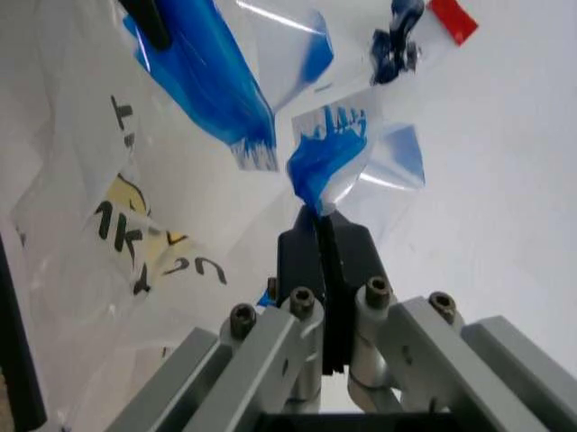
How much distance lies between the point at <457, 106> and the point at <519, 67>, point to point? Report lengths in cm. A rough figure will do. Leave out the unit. 6
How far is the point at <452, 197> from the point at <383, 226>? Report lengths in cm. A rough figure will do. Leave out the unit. 7
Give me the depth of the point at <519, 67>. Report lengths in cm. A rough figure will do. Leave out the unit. 29
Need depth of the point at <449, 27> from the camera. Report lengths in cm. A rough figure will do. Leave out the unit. 31
